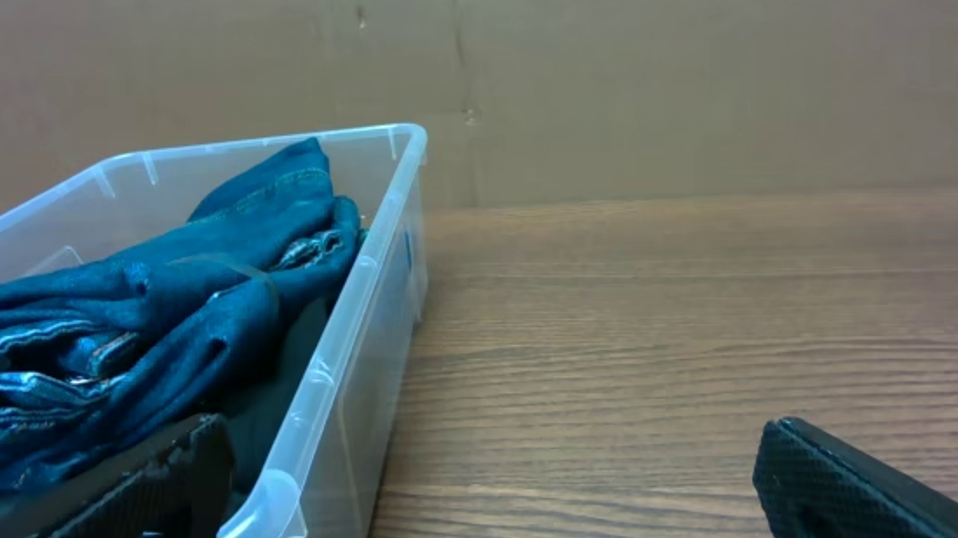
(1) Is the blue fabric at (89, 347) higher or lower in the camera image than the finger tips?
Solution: Higher
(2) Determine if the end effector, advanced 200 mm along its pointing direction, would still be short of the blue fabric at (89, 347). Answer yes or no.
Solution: No
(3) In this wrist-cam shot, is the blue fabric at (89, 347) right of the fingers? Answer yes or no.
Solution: No
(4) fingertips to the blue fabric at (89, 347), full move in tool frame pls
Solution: 161 mm left; 60 mm down; 111 mm forward
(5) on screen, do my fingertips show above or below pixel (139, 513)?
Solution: Above
